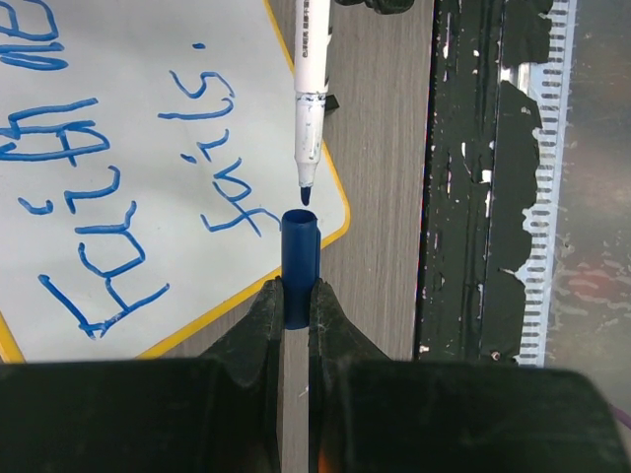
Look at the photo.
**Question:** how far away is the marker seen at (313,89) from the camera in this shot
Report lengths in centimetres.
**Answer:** about 11.8 centimetres

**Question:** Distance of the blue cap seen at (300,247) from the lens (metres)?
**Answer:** about 0.130 metres

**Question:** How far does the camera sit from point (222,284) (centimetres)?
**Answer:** about 25.8 centimetres

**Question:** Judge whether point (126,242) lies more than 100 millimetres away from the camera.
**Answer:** yes

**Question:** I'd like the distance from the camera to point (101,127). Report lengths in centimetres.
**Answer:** about 22.2 centimetres

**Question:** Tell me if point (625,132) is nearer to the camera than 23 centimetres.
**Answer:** no

